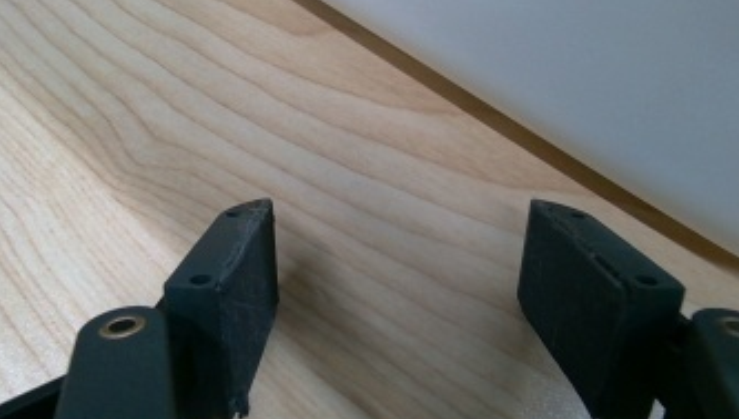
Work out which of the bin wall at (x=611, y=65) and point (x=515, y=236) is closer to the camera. the bin wall at (x=611, y=65)
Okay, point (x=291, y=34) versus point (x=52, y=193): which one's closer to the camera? point (x=52, y=193)
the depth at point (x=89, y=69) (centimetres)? about 14.1 cm
